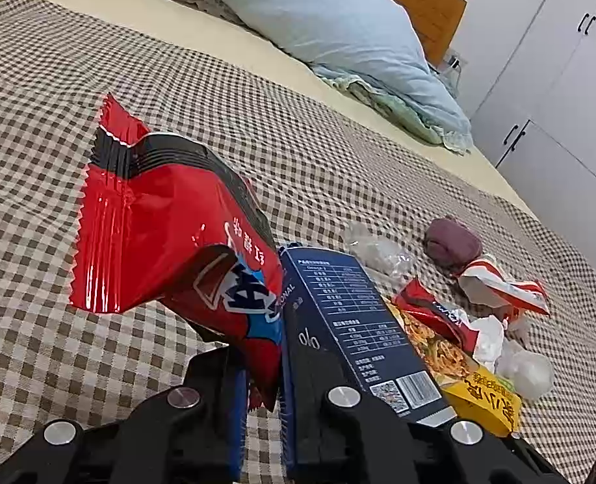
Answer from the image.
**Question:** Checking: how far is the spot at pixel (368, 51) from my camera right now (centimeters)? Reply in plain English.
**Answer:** The estimated depth of the spot at pixel (368, 51) from the camera is 97cm.

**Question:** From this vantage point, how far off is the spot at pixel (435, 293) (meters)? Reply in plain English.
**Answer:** Looking through the camera, the spot at pixel (435, 293) is about 0.43m away.

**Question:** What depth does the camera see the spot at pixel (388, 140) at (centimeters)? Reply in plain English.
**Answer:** From the lens, the spot at pixel (388, 140) is about 82cm away.

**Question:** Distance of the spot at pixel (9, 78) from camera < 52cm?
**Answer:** Yes

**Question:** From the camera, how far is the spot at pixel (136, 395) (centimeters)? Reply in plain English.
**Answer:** The spot at pixel (136, 395) is at a depth of 17cm.

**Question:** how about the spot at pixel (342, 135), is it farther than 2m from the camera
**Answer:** No

